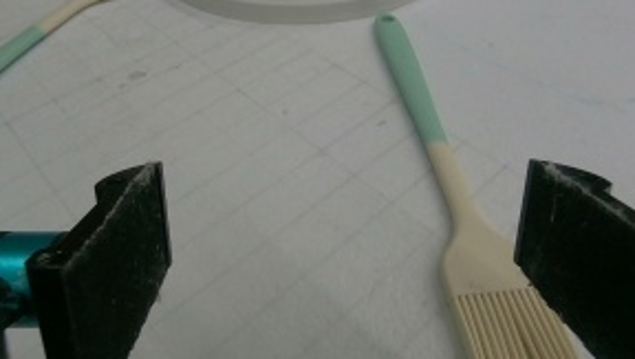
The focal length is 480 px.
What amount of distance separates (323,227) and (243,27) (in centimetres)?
14.4

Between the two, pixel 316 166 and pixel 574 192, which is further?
pixel 316 166

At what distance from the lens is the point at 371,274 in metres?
0.162

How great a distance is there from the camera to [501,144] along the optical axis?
20.3 centimetres

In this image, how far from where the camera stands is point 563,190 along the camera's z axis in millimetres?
87

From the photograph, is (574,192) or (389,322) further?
(389,322)

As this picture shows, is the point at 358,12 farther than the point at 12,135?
Yes

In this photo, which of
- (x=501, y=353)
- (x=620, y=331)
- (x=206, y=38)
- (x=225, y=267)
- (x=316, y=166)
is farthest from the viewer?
(x=206, y=38)

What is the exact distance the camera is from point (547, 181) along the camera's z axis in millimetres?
91

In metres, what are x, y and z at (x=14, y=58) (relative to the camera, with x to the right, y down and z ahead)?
(-0.162, -0.065, 0.246)

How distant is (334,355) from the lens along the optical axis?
144 mm

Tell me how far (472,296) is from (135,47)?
211 mm

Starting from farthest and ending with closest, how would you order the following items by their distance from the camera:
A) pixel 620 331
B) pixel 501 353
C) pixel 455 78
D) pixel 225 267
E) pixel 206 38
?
pixel 206 38
pixel 455 78
pixel 225 267
pixel 501 353
pixel 620 331

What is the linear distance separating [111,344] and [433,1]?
0.875 ft

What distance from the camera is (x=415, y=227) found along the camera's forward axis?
0.175m

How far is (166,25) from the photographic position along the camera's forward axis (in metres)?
0.270

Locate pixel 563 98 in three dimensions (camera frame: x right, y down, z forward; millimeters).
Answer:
(112, -37, 223)

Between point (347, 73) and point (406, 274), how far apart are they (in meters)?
0.113

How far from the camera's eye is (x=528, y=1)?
282mm

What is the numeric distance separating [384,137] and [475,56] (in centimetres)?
7.8

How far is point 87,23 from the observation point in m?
0.273

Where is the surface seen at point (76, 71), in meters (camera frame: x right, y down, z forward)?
(-0.126, -0.056, 0.241)

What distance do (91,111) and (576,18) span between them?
260mm
